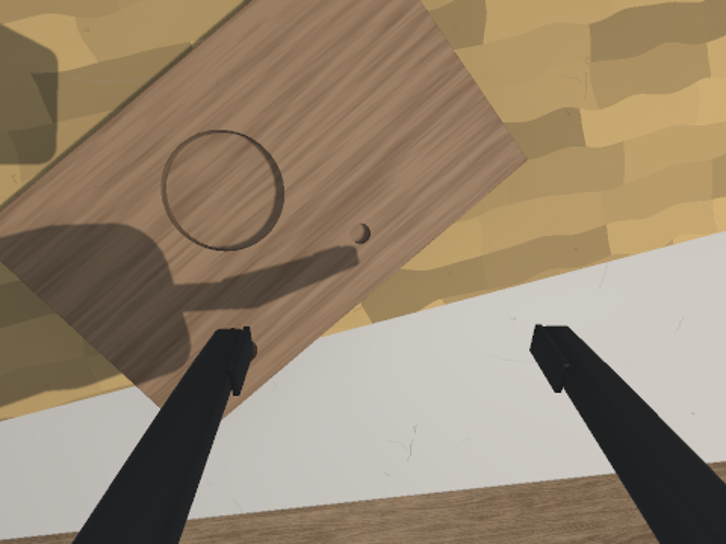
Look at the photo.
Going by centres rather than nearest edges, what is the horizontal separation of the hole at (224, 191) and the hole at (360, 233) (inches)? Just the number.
2.2
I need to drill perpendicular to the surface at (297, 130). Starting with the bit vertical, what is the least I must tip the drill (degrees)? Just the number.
0
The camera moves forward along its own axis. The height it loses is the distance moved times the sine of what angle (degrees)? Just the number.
77
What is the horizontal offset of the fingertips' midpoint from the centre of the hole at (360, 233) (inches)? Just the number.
0.8
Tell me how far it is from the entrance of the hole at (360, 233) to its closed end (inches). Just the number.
0.2
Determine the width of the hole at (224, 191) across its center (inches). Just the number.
1.9
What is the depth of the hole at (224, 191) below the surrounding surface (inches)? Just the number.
0.3
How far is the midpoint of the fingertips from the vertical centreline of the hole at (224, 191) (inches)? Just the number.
2.5
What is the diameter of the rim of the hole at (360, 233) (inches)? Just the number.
0.3
